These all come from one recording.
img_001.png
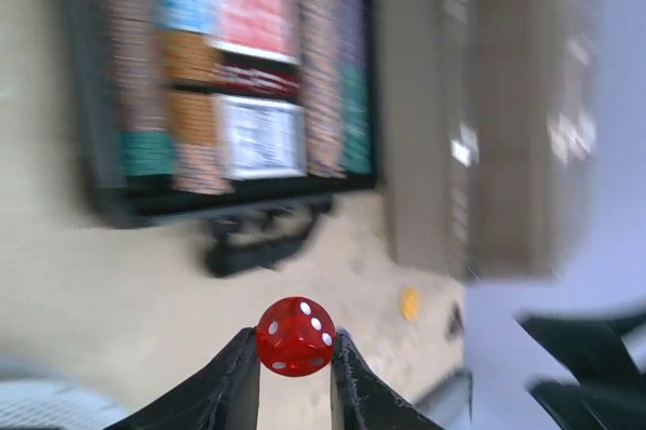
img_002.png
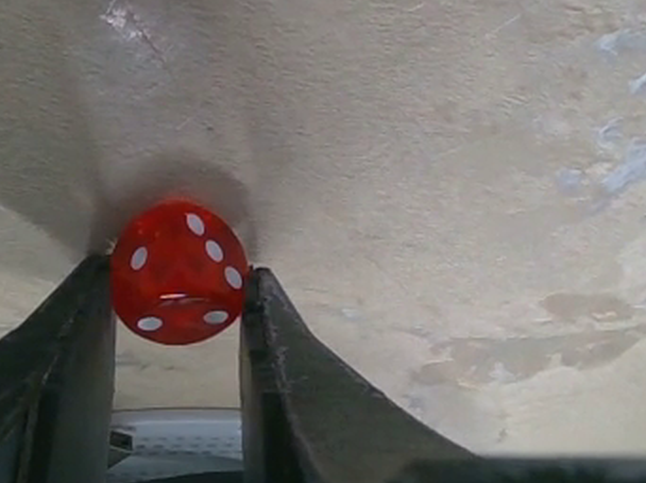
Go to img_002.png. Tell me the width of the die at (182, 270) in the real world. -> Roughly 23 millimetres
